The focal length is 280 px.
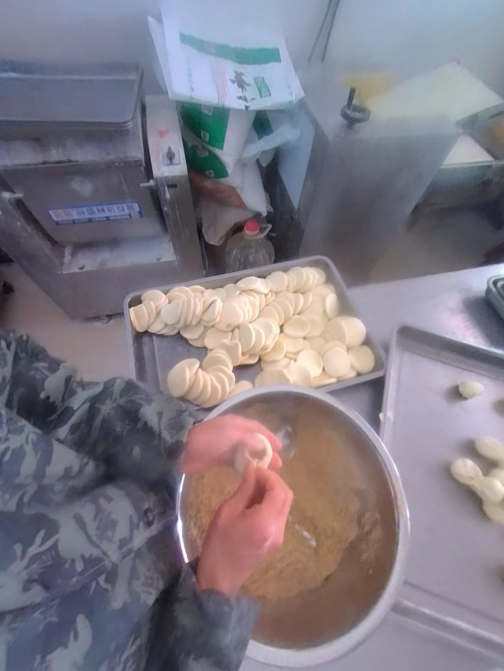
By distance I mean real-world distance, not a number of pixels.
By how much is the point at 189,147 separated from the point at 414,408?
147.1 cm

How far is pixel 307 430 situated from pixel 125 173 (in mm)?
1037

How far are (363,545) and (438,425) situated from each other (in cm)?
36.8

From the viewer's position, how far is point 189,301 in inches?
27.51

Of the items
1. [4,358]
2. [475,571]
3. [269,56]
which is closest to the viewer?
[4,358]

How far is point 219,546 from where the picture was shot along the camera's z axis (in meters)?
0.307

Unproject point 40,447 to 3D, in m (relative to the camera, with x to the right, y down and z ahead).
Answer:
(-0.203, 0.108, 0.265)

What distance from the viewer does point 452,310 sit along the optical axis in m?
0.839

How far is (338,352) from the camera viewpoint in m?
0.694

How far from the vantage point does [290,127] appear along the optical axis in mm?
1274

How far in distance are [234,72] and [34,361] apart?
4.853 ft

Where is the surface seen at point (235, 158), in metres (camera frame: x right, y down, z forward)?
(-0.077, -0.829, 1.290)

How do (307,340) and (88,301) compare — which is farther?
(88,301)

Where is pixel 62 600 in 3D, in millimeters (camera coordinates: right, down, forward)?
(-135, 189, 196)

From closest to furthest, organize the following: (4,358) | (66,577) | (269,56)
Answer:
(66,577)
(4,358)
(269,56)

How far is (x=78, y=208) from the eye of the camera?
109.2 centimetres

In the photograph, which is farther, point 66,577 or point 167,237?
point 167,237

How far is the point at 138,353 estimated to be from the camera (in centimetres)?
71.2

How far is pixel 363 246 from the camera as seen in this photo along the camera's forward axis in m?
1.598

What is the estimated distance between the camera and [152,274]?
4.616ft

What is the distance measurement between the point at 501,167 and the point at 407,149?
822mm

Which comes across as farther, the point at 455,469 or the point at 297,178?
the point at 297,178

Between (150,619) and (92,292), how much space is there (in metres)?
1.471
